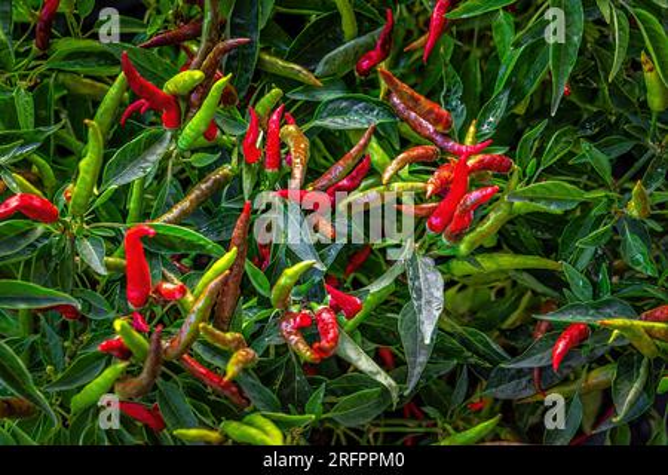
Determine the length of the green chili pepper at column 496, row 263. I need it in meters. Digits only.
0.073
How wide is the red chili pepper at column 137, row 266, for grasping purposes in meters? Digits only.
0.011
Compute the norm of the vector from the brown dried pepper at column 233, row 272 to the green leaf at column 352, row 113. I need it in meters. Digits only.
0.129
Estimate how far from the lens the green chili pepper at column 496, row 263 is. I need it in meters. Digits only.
0.990
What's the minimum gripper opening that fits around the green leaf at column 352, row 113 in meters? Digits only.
0.020
